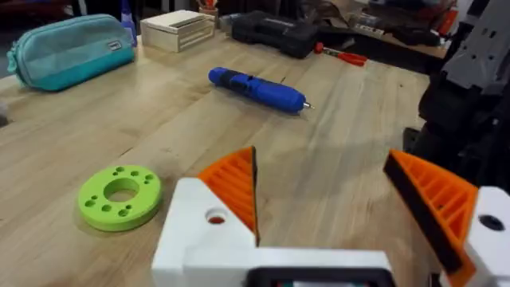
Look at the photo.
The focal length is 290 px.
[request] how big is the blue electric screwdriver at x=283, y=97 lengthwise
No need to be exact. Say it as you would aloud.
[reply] two hundred twenty-one millimetres
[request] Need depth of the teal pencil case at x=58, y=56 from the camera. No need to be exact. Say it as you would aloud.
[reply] five hundred thirteen millimetres
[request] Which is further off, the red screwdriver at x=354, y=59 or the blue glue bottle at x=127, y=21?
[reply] the red screwdriver
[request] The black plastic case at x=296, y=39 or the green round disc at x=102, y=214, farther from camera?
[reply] the black plastic case
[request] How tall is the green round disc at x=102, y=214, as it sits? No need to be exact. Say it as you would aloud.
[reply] twenty-one millimetres
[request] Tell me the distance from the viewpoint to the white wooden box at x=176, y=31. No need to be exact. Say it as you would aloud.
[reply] seven hundred five millimetres
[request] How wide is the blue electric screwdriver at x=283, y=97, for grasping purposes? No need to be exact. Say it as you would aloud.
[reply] forty millimetres
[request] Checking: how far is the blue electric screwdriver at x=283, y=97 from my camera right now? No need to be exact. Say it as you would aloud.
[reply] five hundred forty-six millimetres
